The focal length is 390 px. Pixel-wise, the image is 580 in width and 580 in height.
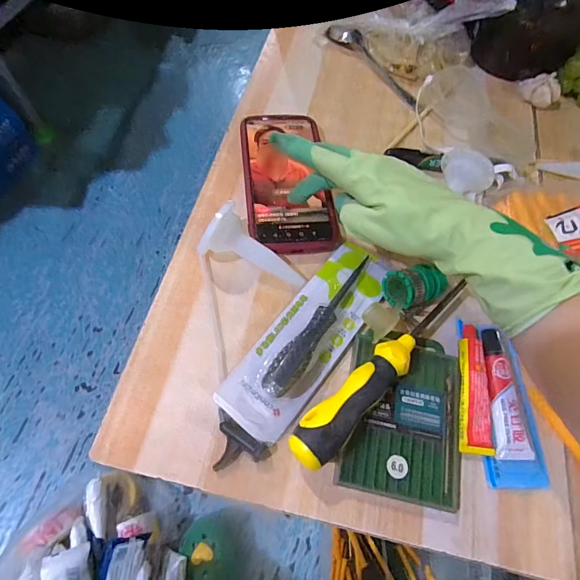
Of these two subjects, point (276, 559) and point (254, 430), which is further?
point (276, 559)

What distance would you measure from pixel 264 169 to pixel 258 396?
0.219 meters

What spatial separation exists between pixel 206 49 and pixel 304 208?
43.60 inches

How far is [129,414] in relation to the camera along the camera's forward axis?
0.283 metres

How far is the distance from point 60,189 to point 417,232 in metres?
1.038

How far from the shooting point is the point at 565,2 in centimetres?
44.4

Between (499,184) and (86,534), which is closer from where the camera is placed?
(499,184)

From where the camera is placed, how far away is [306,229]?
0.354 metres

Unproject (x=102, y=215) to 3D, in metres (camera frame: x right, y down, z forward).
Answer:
(-0.438, -0.173, 0.910)

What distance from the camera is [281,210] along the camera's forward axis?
1.186 feet

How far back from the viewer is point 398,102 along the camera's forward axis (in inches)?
18.45

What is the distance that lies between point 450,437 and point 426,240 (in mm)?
148

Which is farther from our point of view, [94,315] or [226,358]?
[94,315]

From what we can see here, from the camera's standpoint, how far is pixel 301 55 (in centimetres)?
49.2

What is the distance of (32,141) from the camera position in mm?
952

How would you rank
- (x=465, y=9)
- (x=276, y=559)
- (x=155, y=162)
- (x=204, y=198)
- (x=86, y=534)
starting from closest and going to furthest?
(x=204, y=198) < (x=465, y=9) < (x=86, y=534) < (x=276, y=559) < (x=155, y=162)

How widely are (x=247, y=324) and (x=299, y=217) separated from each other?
0.111 m

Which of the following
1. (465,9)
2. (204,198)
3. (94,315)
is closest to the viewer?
(204,198)

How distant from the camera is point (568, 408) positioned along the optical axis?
0.756 feet

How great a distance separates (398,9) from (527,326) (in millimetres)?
470

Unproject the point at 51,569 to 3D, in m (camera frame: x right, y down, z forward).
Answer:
(-0.315, 0.369, 0.516)

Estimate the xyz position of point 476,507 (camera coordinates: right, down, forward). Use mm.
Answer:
(134, 156, 281)

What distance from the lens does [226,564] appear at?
1.906 ft
